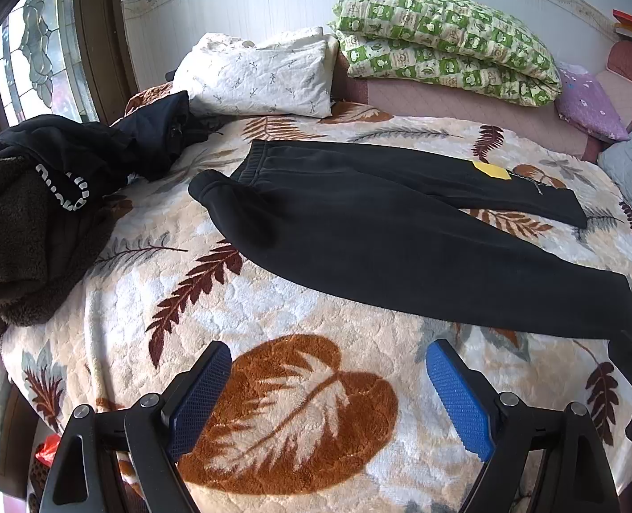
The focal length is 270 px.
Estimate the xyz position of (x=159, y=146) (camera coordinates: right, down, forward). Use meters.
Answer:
(-0.256, -0.180, 0.368)

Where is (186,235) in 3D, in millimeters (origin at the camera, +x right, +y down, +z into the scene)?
(-146, -24, 286)

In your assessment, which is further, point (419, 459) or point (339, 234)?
point (339, 234)

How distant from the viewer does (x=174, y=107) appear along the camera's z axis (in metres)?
0.415

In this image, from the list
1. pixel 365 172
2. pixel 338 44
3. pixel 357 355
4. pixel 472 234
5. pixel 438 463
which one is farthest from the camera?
pixel 338 44

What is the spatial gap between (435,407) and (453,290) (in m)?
0.104

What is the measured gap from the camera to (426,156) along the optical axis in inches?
15.04

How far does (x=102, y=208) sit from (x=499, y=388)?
504 mm

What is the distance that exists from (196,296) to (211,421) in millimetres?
110

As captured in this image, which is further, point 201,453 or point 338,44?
point 338,44

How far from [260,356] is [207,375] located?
0.103 meters

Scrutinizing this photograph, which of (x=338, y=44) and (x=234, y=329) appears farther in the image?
(x=338, y=44)

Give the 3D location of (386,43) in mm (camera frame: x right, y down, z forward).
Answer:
(139, -446, 428)

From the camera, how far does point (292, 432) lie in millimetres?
148

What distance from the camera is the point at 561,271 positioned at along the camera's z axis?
8.47 inches

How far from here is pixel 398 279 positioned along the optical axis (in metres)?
0.227

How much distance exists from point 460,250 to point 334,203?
0.461 ft

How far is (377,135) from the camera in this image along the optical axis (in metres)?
0.459

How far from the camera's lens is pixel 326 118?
1.725ft

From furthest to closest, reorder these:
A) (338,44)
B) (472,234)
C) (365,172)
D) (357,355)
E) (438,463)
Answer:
(338,44) > (365,172) > (472,234) > (357,355) > (438,463)

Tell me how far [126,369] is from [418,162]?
432mm

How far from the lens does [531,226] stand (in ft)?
0.916

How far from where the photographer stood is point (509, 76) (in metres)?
0.378
